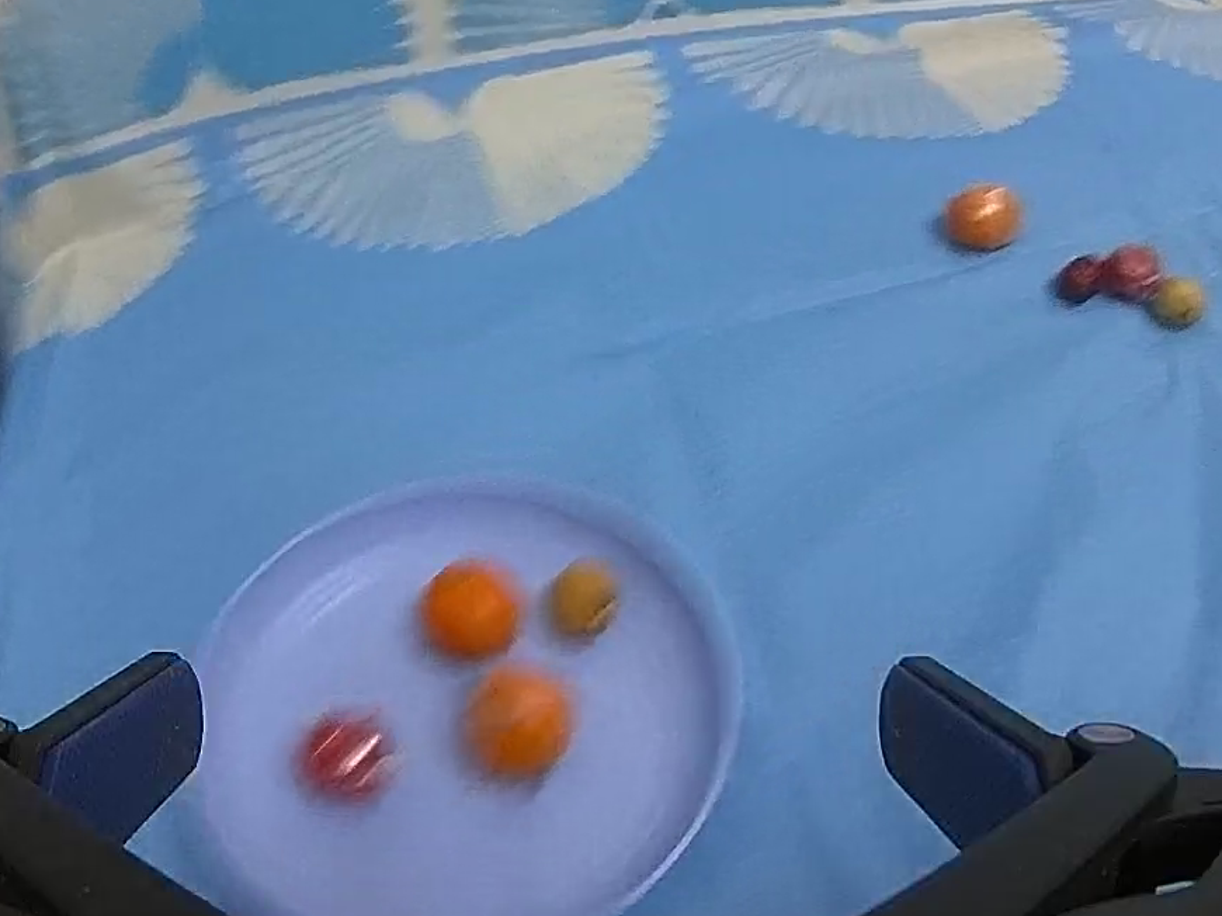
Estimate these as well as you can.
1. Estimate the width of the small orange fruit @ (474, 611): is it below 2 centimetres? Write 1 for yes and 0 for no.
0
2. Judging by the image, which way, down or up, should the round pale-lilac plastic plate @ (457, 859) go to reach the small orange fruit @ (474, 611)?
up
